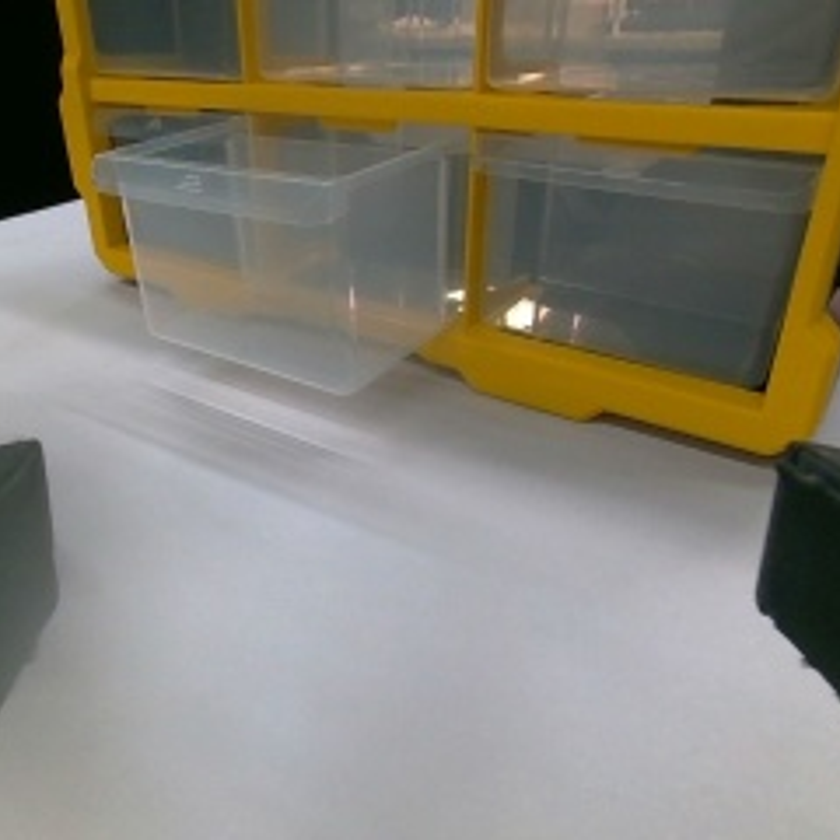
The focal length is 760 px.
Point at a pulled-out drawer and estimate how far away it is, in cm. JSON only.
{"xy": [285, 246], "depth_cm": 26.1}
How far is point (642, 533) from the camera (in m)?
0.242
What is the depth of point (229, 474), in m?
0.282
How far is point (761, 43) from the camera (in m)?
0.224
